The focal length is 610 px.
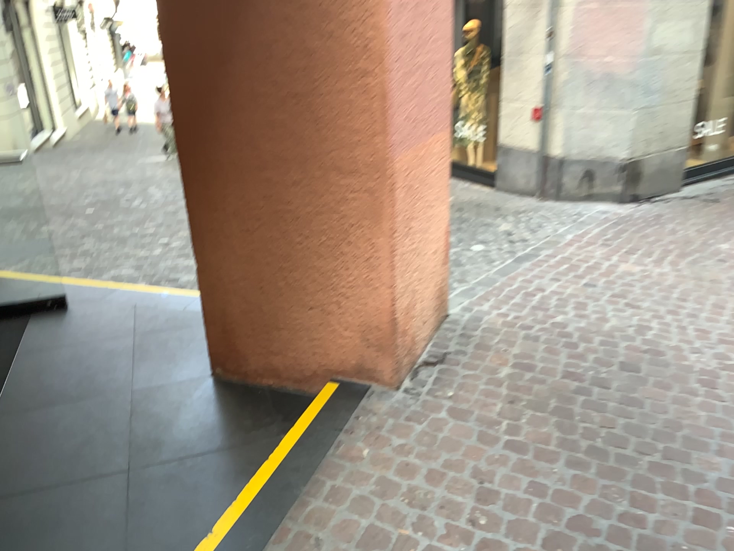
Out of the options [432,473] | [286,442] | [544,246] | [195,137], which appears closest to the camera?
[432,473]

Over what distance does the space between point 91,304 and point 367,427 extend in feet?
7.95

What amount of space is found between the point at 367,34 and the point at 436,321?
1.67 meters

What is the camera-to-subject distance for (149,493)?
2.32 meters

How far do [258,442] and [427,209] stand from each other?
136cm

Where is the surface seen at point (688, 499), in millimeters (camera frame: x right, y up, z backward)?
(1107, -755, -2072)

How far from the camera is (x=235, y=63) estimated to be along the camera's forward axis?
7.71ft

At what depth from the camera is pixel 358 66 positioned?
221cm

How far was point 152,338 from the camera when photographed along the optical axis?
353 cm

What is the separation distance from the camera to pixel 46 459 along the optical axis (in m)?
2.54

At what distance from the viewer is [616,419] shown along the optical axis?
2.53 m

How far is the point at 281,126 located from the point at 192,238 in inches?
29.2

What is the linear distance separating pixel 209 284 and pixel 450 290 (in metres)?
1.66

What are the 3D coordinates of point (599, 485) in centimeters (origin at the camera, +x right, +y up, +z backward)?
(83, -73, -213)

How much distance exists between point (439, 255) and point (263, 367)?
1123 mm

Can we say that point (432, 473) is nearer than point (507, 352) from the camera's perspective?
Yes

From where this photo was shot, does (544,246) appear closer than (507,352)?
No

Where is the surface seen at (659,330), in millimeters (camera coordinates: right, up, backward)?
(1643, -298, -3371)

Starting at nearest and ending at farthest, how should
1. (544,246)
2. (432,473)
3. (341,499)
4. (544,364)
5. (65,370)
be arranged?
1. (341,499)
2. (432,473)
3. (544,364)
4. (65,370)
5. (544,246)

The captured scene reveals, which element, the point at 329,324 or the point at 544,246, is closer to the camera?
the point at 329,324

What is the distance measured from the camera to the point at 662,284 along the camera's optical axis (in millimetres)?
4031

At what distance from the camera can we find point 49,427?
275 centimetres

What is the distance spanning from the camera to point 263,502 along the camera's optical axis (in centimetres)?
205
